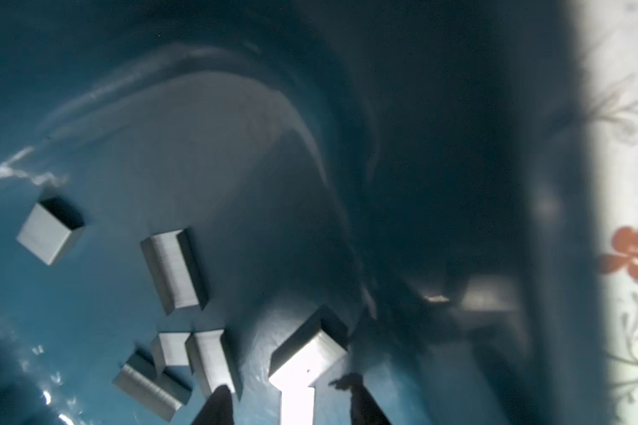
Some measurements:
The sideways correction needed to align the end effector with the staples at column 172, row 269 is 0.04 meters to the left.
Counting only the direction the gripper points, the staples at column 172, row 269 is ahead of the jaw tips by 0.02 meters.
